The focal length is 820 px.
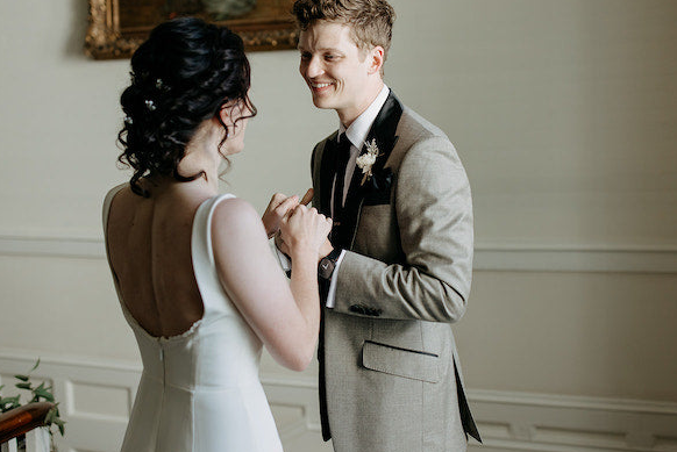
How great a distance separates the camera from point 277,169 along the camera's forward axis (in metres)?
3.67

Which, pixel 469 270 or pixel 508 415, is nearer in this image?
pixel 469 270

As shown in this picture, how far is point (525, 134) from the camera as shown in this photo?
3.28m

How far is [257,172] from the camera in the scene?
3698mm

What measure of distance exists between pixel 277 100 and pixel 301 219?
1.97 metres

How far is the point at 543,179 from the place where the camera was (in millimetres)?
3282

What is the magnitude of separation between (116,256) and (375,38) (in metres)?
0.83

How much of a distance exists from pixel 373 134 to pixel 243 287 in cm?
65

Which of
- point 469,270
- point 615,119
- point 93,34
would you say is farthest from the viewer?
point 93,34

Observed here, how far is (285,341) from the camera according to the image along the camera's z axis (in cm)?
162

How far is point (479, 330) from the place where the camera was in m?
3.42

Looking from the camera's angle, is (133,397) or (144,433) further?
(133,397)

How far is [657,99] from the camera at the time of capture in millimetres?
3128

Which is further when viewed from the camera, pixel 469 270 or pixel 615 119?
pixel 615 119

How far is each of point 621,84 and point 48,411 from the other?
2343mm

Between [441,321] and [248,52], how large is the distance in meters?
2.08

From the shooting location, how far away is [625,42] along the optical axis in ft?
10.3

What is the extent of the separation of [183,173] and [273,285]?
29 centimetres

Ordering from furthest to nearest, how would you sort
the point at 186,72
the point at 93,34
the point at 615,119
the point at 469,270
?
the point at 93,34 > the point at 615,119 > the point at 469,270 > the point at 186,72

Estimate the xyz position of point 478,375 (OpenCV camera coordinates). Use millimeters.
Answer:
(578, 620, 3444)

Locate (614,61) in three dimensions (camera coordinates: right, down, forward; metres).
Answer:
(1.05, -0.63, 3.16)

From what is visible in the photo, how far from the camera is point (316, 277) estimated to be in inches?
71.5

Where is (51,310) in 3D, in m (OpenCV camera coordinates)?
(-1.47, 0.43, 4.12)
